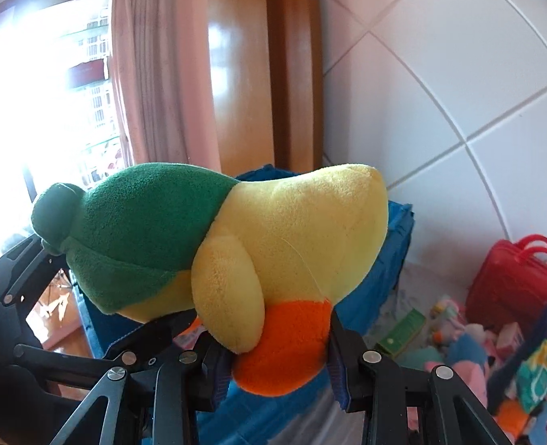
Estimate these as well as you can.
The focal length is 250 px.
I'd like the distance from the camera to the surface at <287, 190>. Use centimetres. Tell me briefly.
From the lens, the surface at <287, 190> is about 10.8 cm away.

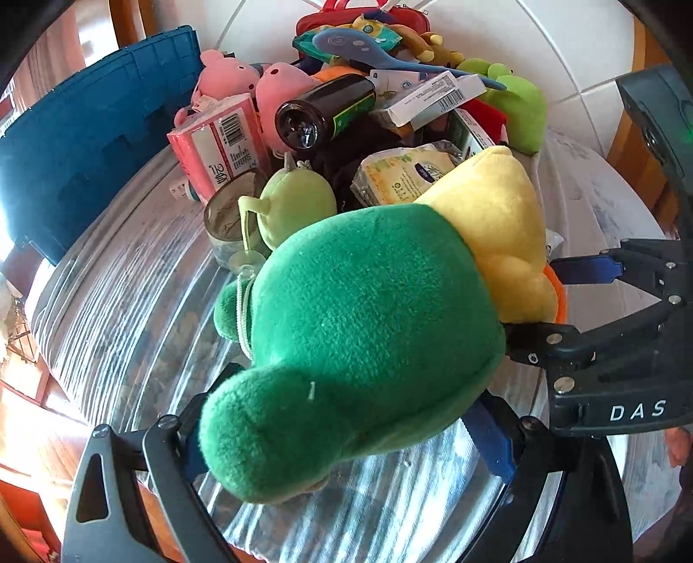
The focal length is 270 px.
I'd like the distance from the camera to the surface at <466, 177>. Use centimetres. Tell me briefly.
From the lens, the surface at <466, 177> is about 10.0 cm away.

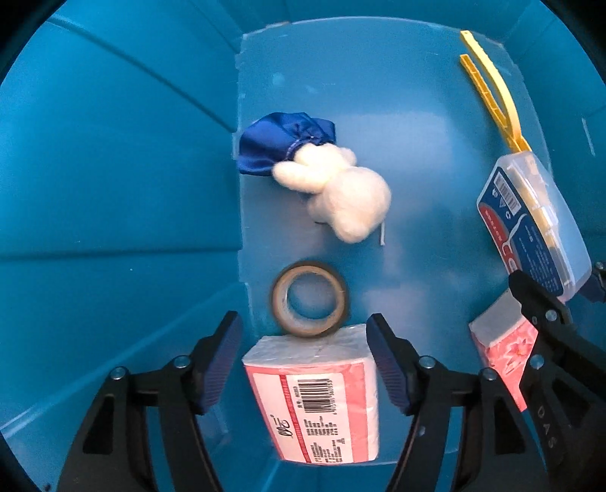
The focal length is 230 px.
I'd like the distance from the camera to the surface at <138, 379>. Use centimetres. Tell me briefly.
From the lens, the surface at <138, 379> is about 6.3 cm away.

